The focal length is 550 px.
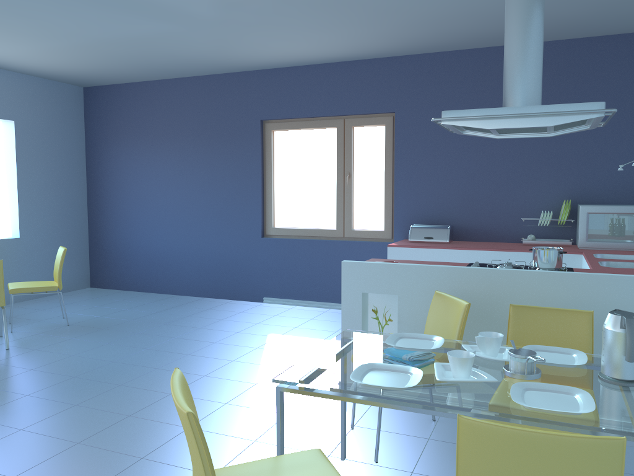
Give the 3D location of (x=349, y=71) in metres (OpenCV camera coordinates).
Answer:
(0.32, -1.65, 5.44)

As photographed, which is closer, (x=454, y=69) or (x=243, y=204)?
(x=454, y=69)

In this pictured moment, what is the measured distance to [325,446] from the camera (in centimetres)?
262

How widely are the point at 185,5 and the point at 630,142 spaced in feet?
12.1

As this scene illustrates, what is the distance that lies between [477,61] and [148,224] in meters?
4.08

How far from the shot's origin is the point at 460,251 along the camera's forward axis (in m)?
4.56

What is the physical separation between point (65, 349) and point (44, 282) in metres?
1.13

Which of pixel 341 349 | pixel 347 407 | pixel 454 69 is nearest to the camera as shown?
pixel 341 349

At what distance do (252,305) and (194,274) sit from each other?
93 centimetres

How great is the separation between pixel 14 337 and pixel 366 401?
394cm

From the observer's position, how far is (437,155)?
16.9 feet

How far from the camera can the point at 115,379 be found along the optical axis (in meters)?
3.57

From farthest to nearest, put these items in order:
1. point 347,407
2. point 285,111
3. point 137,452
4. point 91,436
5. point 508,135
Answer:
1. point 285,111
2. point 508,135
3. point 347,407
4. point 91,436
5. point 137,452

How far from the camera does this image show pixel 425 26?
4.31 meters

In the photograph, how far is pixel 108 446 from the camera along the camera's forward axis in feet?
8.60

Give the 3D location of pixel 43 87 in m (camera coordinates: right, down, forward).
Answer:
(-3.12, -1.71, 6.26)

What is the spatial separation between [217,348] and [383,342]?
2.29 m

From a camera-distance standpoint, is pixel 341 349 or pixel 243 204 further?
pixel 243 204

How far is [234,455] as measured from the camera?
99.8 inches

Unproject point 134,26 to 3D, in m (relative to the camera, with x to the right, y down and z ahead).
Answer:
(-1.43, -1.65, 4.29)

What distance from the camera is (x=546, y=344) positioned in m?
2.41

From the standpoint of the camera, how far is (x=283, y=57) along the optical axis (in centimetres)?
531

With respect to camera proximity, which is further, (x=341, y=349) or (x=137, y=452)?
(x=137, y=452)
